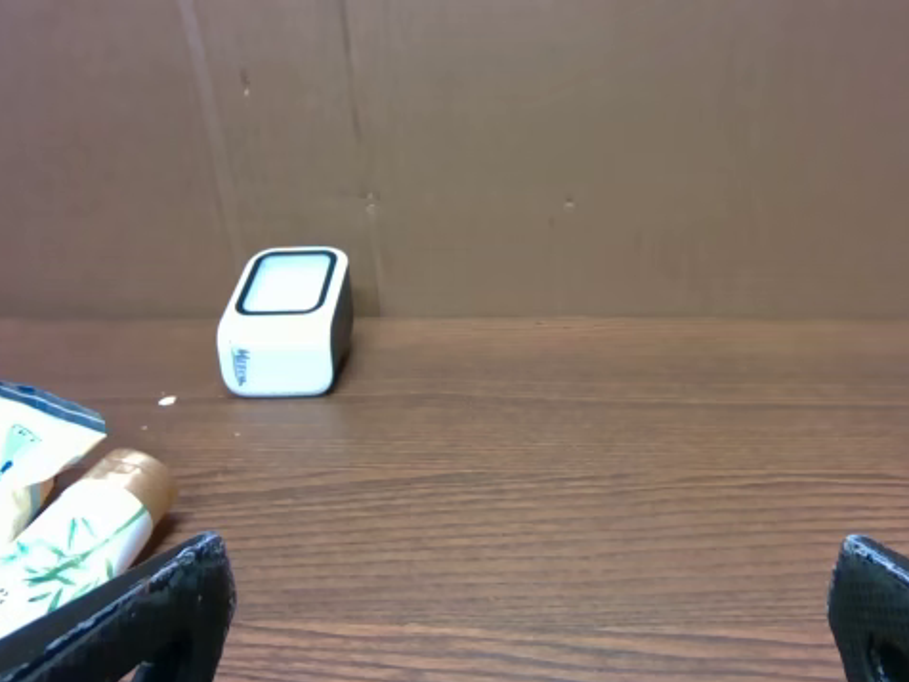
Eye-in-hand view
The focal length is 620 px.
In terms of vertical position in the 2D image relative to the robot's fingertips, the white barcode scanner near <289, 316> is further up.
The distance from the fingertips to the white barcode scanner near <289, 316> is 44.6 centimetres.
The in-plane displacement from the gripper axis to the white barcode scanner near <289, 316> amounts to 19.3 centimetres to the left and 11.6 centimetres down.
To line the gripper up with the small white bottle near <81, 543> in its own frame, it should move 22.4 centimetres to the left and 14.8 centimetres down.
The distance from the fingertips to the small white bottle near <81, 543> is 31.5 centimetres.
